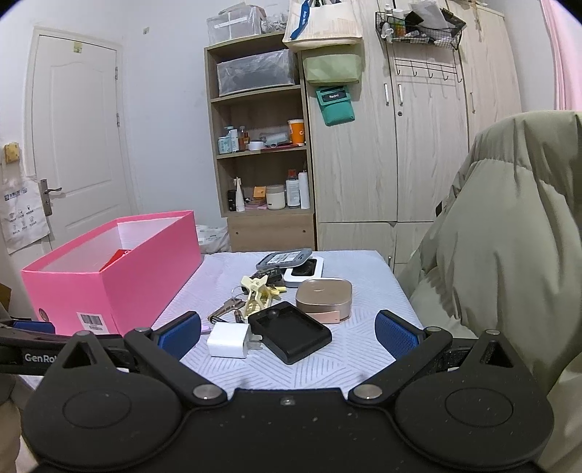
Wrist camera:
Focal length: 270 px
- Please compare the point at x=319, y=138 and the point at x=482, y=142 and say which is nearer to the camera.
[A] the point at x=482, y=142
[B] the point at x=319, y=138
- [A]
- In terms of depth, which comes first from the camera: the point at x=240, y=145 or the black plastic cradle at x=291, y=333?
[A] the point at x=240, y=145
[B] the black plastic cradle at x=291, y=333
- [B]
- Estimate how far from the lens the point at x=463, y=266 is.
[A] 20.8 inches
[B] 14.3 inches
[C] 6.7 inches
[D] 9.8 inches
- [D]
- From the camera, how far is the point at x=418, y=155?
[A] 40.2 inches
[B] 26.4 inches
- [A]
- Distance of the point at x=280, y=118 from the lens?
[A] 52.5 inches
[B] 34.1 inches
- [A]
- need distance the point at x=418, y=155 to the black plastic cradle at x=291, y=333
[A] 41.6 inches
[B] 88.6 inches
- [A]
